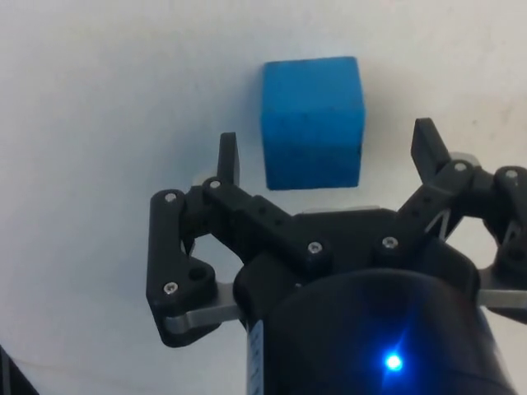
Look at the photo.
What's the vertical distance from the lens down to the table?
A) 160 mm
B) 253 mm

B)

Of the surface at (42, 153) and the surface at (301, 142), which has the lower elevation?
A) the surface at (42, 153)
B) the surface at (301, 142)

A)

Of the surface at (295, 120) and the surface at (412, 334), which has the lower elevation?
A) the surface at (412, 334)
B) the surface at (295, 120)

B)

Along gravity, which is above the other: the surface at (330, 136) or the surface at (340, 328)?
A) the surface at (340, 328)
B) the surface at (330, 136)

A)

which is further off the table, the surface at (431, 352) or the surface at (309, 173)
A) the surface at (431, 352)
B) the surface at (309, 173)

A)

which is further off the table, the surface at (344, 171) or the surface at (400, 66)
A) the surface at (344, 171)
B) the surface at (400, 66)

A)

